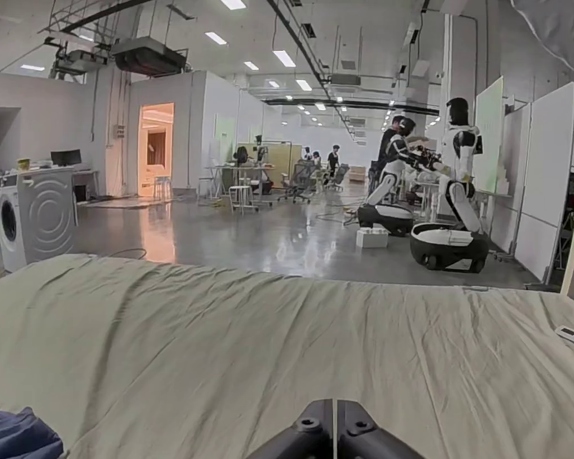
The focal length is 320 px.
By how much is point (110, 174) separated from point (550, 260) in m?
8.128

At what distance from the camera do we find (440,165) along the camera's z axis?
7.568ft

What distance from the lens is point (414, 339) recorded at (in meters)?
0.571

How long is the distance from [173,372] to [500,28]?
25.238ft

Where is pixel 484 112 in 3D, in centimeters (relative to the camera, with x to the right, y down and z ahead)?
(244.2, -159.1, 335.9)

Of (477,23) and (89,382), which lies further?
(477,23)

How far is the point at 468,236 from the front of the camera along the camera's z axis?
2.369m

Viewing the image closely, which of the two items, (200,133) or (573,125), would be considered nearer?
(573,125)

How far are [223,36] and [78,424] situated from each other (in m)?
8.133

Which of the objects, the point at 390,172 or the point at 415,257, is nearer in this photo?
the point at 415,257

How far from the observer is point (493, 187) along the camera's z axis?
2.939 metres

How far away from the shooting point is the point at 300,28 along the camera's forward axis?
653.6cm

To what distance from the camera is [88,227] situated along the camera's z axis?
438.9cm

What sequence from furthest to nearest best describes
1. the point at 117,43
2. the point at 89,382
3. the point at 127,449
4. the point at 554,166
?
the point at 117,43 → the point at 554,166 → the point at 89,382 → the point at 127,449

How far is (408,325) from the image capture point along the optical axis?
63.0 cm

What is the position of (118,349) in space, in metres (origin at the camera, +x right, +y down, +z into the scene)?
(-0.323, 0.210, 0.518)

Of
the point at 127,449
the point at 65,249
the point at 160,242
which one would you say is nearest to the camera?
the point at 127,449

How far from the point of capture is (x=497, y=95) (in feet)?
9.581

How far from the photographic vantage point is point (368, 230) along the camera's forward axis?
127.27 inches

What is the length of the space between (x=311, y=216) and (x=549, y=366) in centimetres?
471.5

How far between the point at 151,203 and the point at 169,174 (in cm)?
115.5

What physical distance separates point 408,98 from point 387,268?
558.4 centimetres

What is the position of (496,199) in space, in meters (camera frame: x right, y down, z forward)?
(2.580, -0.441, 3.376)
